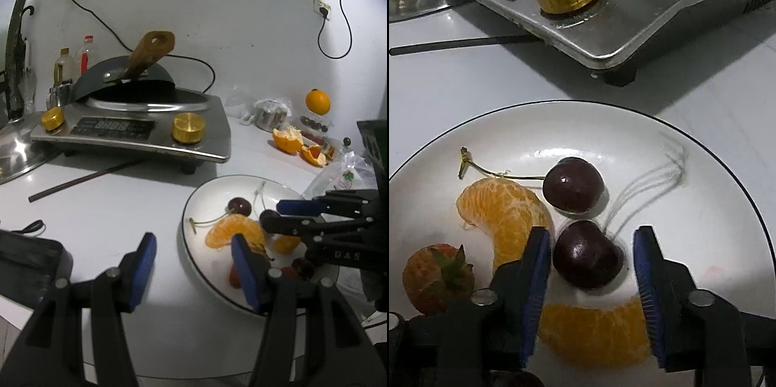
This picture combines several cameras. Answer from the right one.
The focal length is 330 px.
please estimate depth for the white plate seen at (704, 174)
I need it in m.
Around 0.144m.
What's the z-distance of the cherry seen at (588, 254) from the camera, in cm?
Its depth is about 12.4cm.
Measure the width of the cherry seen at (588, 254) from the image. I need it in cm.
About 2.9cm.
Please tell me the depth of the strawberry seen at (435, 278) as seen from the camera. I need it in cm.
Somewhere near 10.9cm.
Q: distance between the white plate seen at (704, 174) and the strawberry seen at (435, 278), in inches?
approx 4.8in
